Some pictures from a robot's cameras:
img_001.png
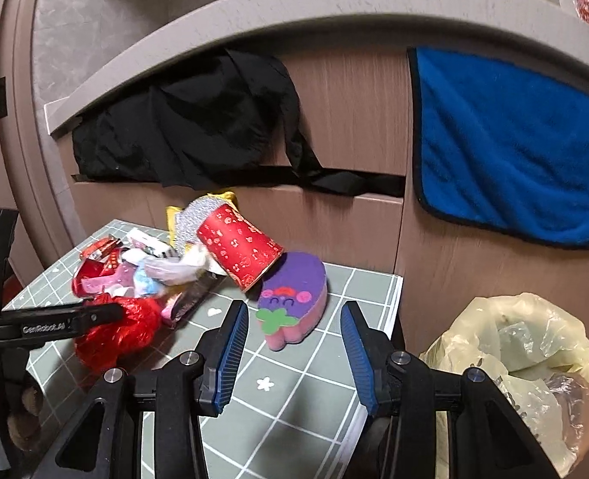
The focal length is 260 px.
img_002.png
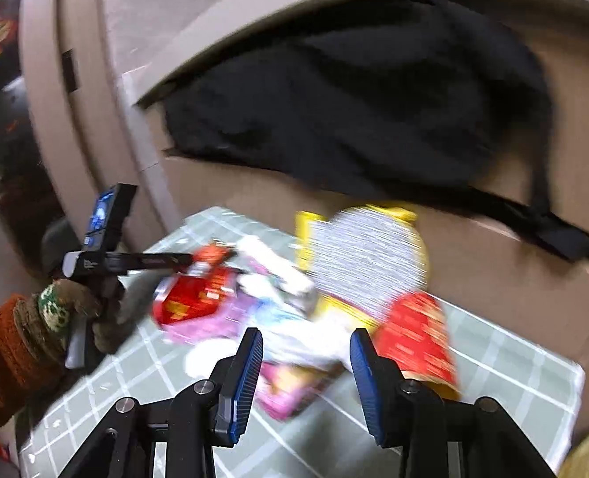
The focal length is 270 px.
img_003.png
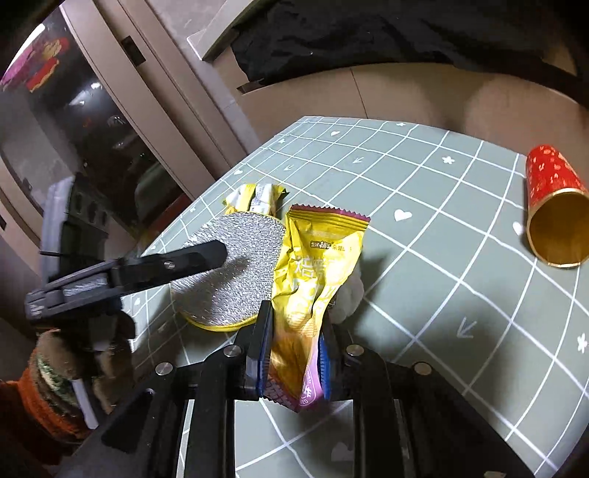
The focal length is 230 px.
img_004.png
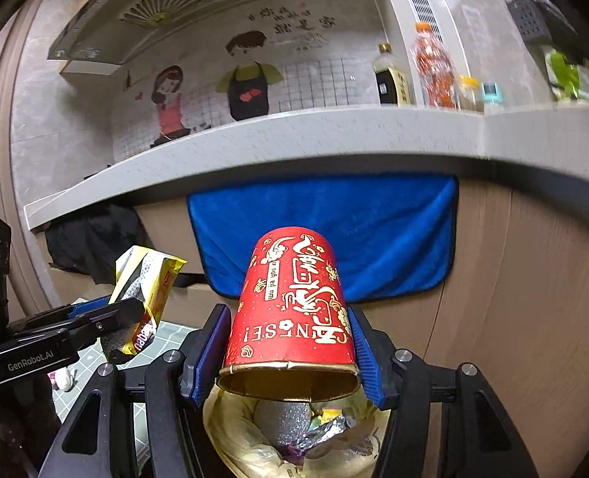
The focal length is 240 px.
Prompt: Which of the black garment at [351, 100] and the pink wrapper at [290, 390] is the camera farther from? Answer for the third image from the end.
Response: The black garment

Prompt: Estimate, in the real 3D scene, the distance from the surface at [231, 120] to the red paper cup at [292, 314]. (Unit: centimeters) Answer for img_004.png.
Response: 91.1 cm

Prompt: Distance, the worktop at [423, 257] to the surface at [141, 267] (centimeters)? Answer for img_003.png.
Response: 17.9 cm

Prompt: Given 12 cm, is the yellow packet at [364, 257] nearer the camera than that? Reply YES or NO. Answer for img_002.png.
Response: NO

